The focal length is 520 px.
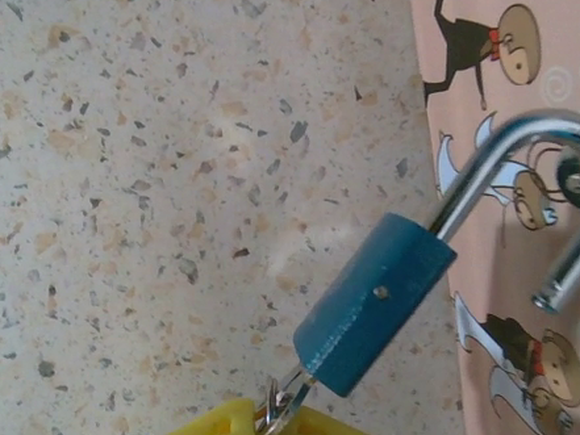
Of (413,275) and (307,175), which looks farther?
(307,175)

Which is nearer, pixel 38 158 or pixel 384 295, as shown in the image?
pixel 384 295

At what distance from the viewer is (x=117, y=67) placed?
0.336 feet

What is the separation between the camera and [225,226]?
0.11 meters

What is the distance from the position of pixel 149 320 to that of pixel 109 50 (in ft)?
0.18

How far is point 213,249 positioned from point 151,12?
50 mm

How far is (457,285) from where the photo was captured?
0.411ft

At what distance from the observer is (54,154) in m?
0.10

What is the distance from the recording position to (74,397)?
0.11m

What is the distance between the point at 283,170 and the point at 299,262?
21 millimetres

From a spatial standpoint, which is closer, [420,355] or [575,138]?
[575,138]

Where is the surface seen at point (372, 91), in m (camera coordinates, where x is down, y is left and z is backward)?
(-0.028, -0.018, -0.118)

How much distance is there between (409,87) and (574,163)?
53mm

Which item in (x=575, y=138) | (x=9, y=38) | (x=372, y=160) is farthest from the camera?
(x=372, y=160)

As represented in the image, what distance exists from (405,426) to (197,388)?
0.06 m

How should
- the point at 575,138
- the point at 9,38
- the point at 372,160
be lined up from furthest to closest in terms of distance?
the point at 372,160 → the point at 9,38 → the point at 575,138

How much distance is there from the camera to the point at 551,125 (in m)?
0.07

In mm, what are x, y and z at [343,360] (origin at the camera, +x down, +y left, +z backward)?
(19, -7, -67)

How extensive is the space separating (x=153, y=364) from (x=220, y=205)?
3.8 cm

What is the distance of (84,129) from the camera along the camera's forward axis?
0.10 m

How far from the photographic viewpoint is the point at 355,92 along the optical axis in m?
0.12

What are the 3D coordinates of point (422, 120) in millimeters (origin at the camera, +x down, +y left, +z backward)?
(-22, -31, -122)

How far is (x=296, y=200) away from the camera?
0.380 feet
